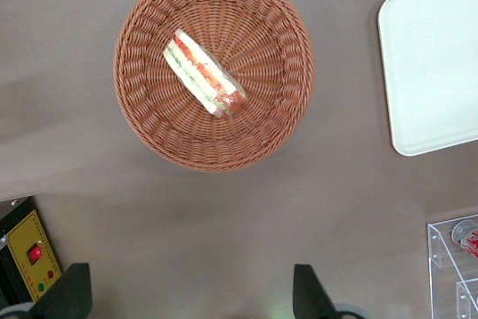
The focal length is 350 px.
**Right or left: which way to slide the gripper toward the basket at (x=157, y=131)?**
left

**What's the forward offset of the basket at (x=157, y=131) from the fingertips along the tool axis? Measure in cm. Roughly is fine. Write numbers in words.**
forty centimetres

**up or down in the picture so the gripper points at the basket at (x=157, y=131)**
up

